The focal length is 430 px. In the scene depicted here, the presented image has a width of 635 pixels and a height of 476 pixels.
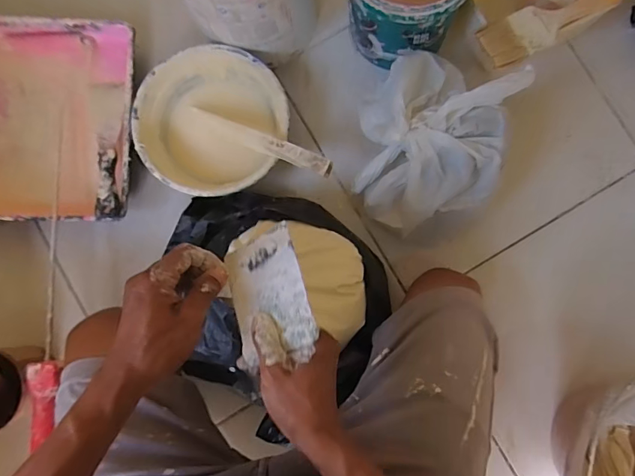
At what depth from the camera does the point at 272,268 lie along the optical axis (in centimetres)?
38.7

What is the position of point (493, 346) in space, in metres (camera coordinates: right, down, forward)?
(0.208, 0.127, 0.492)

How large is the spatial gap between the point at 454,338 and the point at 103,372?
32.6cm

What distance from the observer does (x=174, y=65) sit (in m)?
0.620

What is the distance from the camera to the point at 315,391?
0.338m

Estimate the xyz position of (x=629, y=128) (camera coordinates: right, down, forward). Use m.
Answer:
(0.475, -0.166, 0.616)

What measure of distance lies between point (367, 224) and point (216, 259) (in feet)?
0.904

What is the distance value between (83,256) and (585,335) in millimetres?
746

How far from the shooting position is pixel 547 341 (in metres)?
0.581

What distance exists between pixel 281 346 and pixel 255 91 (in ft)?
1.305

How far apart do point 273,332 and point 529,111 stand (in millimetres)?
503

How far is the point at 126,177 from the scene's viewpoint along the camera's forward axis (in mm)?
617

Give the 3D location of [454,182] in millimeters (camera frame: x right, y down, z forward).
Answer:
(165, -66, 507)

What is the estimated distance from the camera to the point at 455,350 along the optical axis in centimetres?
44.8

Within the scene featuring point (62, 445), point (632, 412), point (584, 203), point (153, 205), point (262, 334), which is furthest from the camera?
point (153, 205)

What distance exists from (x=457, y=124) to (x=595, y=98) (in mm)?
273

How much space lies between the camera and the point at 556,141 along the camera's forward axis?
607 millimetres

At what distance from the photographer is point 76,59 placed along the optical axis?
65.6 centimetres

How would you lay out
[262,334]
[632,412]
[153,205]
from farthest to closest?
[153,205], [632,412], [262,334]

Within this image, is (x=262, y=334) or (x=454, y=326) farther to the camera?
(x=454, y=326)

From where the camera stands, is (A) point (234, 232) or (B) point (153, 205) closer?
(A) point (234, 232)

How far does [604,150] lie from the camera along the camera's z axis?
0.592m

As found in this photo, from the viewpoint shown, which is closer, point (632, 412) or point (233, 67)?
point (632, 412)
